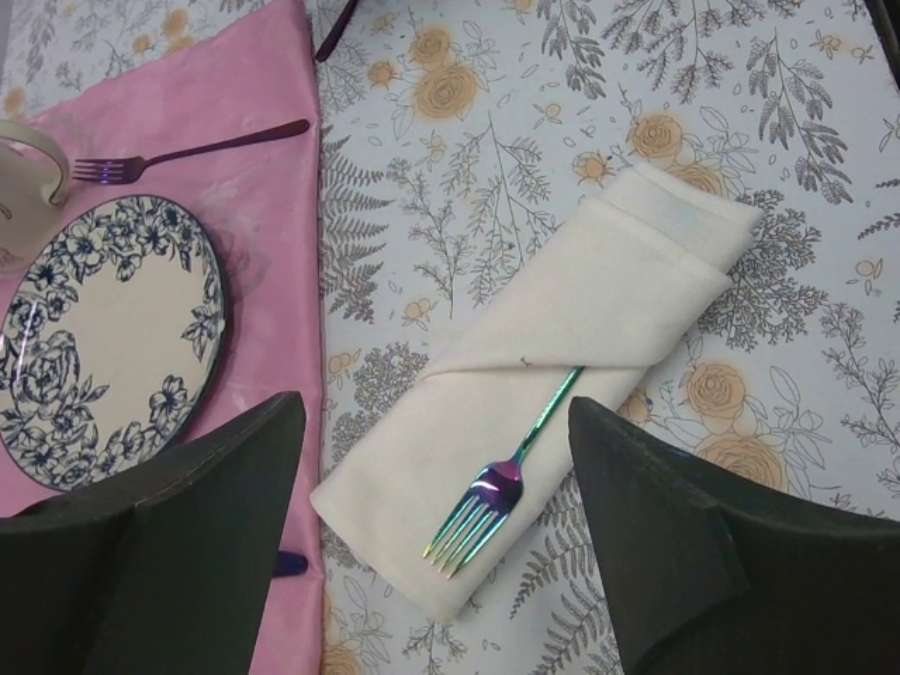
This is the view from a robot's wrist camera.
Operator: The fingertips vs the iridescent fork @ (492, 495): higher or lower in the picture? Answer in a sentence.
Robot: In the picture, the fingertips appear higher than the iridescent fork @ (492, 495).
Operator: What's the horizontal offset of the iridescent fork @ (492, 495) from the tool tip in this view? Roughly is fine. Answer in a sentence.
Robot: I'd say 28 mm to the right.
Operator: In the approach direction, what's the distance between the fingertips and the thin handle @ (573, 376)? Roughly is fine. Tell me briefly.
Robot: Still 76 mm.
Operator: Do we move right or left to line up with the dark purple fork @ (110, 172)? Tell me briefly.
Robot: Left, I think.
